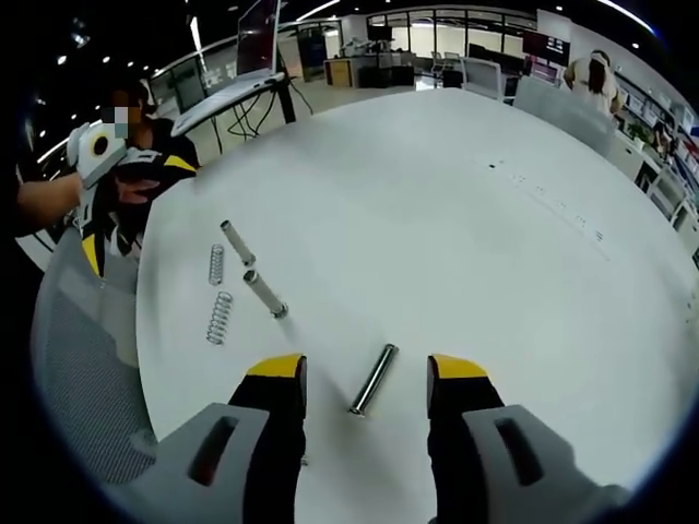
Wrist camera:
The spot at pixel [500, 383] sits 0.134 metres from the camera.
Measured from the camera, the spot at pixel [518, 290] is 0.181 metres away.
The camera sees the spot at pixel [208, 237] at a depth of 0.274 metres.
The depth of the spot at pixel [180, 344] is 0.177 metres.
